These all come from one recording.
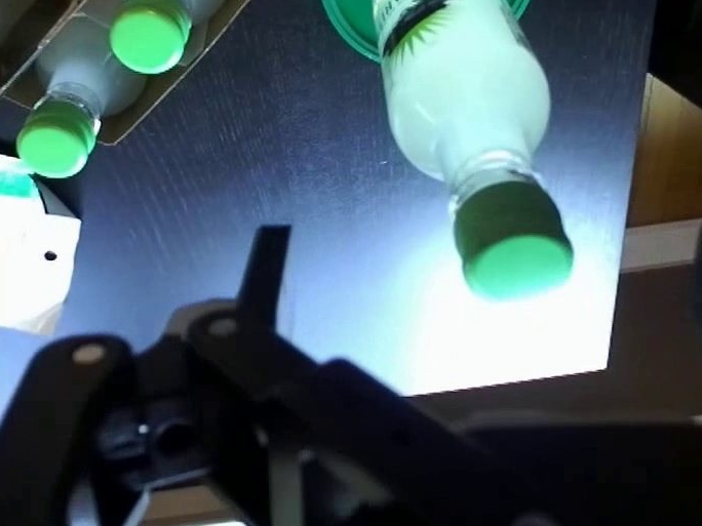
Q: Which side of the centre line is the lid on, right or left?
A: right
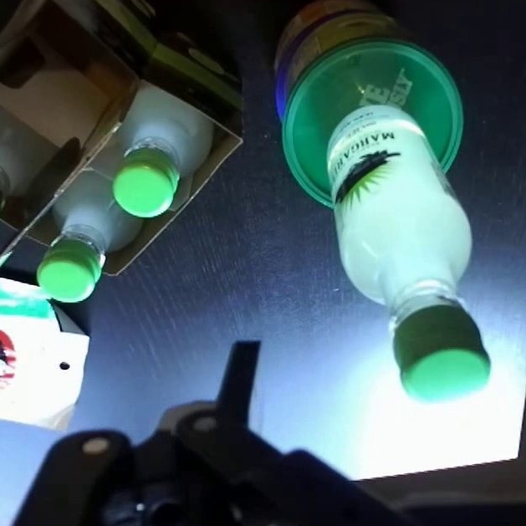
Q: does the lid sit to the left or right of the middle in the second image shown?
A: right
